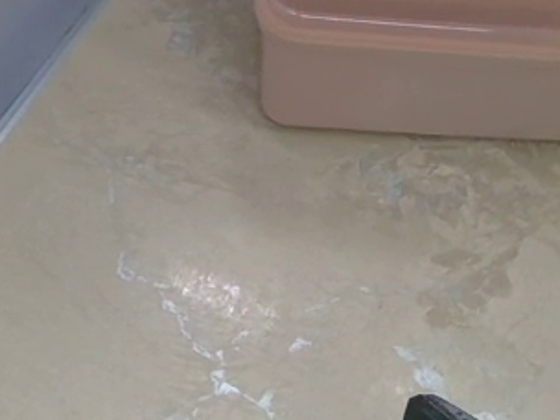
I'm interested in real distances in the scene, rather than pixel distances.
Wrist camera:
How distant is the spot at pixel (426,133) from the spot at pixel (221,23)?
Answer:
approx. 153 millimetres
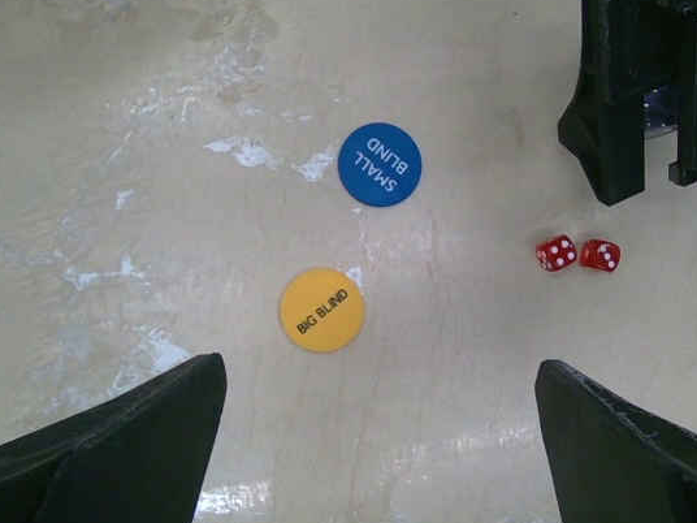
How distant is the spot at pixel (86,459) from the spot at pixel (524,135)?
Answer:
approx. 310 millimetres
